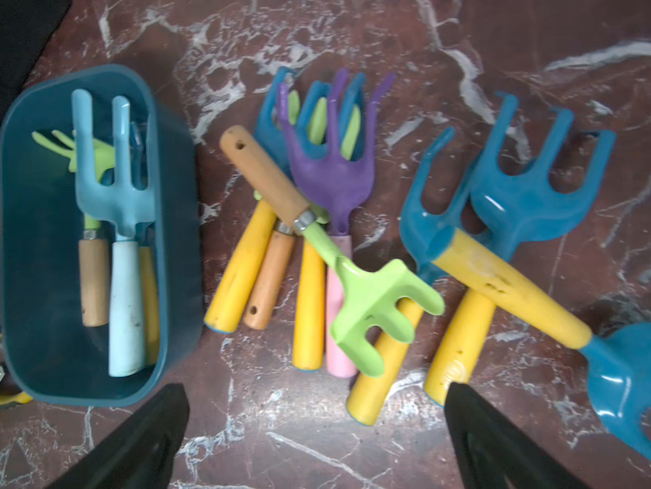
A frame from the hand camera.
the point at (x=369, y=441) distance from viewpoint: 23 cm
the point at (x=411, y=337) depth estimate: 18 cm
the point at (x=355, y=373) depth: 22 cm
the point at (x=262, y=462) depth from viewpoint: 25 cm
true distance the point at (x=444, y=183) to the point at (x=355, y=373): 16 cm
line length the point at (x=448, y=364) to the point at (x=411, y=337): 4 cm
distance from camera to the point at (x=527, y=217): 19 cm
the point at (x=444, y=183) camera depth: 22 cm
